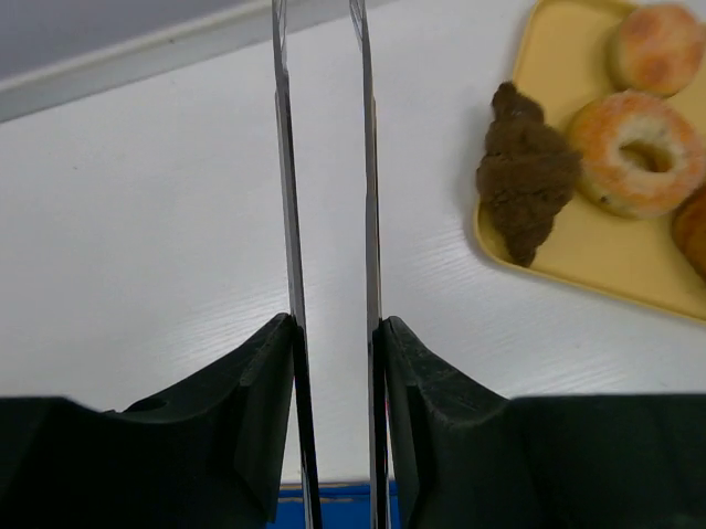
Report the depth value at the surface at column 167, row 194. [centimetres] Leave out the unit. 32.5
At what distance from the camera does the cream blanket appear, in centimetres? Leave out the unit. No cream blanket in view
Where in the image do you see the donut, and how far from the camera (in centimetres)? column 635, row 152, 30.6 cm
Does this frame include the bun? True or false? True
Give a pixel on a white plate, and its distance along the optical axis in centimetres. White plate not found
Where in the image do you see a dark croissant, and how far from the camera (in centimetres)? column 527, row 173, 27.4 cm
